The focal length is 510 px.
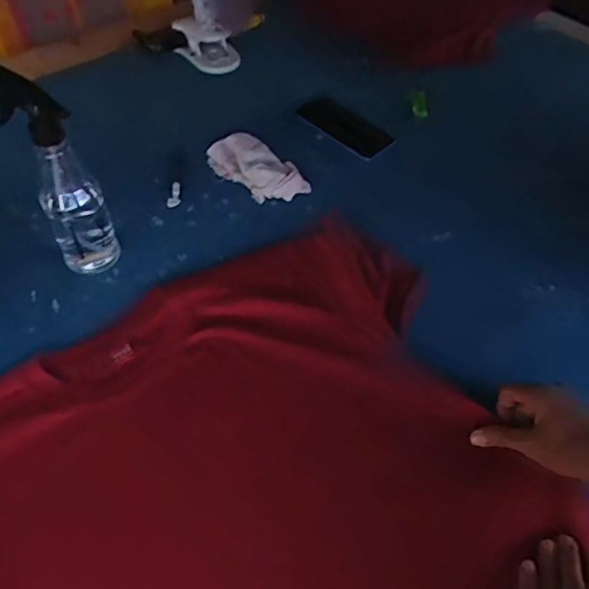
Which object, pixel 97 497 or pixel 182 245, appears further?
pixel 182 245

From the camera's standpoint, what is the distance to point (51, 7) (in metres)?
1.014

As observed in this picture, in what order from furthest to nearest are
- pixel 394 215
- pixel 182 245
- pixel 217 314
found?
pixel 394 215 > pixel 182 245 > pixel 217 314

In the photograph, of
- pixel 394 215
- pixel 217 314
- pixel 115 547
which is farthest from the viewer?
pixel 394 215

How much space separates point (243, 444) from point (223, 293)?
0.200 m

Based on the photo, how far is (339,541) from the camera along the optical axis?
0.486 meters

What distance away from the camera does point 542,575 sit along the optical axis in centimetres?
45.2

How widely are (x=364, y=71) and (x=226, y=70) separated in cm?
26.1

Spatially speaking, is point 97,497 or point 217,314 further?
point 217,314

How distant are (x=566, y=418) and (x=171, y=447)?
1.250 feet

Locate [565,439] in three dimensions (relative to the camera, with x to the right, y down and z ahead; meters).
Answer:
(0.257, 0.138, 0.489)

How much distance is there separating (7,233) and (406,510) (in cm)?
59.9

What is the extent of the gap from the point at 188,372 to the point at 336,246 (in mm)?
257

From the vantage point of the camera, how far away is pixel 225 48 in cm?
97.4

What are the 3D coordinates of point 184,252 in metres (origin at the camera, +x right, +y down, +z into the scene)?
(-0.146, -0.056, 0.686)

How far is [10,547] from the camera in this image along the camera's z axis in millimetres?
449

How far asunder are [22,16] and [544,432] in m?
1.144

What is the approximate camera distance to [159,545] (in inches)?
18.59

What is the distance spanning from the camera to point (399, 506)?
19.70 inches

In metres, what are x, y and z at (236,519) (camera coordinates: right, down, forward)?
(-0.055, 0.213, 0.487)

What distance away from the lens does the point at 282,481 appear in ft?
1.649

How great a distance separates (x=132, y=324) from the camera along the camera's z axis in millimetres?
611

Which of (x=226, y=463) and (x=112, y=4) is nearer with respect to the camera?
(x=226, y=463)
